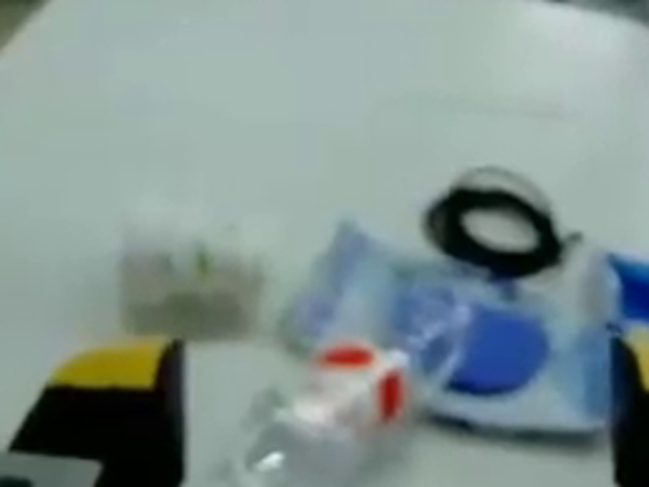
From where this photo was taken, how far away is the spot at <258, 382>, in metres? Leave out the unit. 0.298
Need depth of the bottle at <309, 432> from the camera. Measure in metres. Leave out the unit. 0.226
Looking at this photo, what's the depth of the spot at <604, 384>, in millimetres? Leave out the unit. 299
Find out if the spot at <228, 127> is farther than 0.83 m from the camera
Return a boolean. False
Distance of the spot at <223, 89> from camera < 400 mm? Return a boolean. False
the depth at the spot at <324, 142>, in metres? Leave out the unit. 0.493
